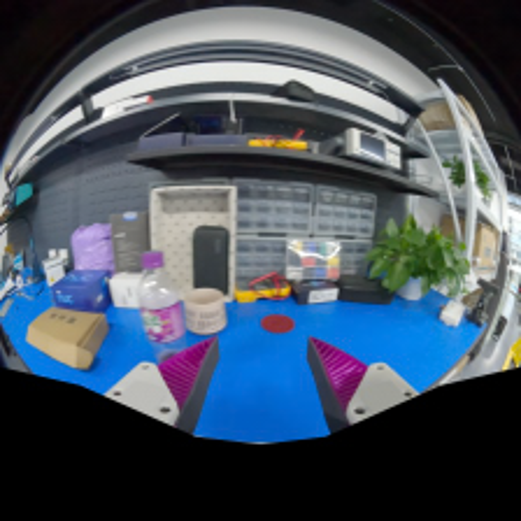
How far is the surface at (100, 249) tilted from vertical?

~9 degrees

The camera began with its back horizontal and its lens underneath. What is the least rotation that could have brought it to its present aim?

~74 degrees

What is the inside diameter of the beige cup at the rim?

~3.4 in

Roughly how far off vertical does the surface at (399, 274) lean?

~25 degrees

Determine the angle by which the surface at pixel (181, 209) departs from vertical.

~0 degrees

